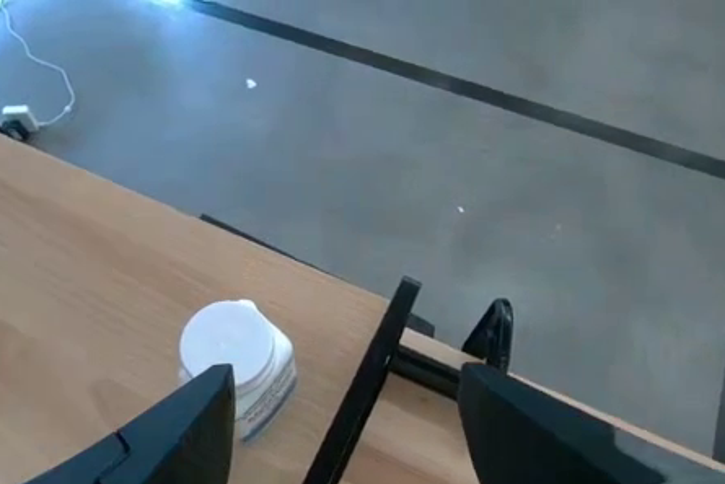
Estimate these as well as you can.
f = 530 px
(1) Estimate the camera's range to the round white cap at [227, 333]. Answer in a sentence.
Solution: Relative to the camera, the round white cap at [227, 333] sits at a depth of 22.3 cm.
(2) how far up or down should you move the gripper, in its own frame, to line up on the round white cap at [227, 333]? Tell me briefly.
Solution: It's 3.7 cm down.
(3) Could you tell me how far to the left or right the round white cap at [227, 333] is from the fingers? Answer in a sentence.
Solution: The sideways correction needed to align the end effector with the round white cap at [227, 333] is 4.3 cm left.
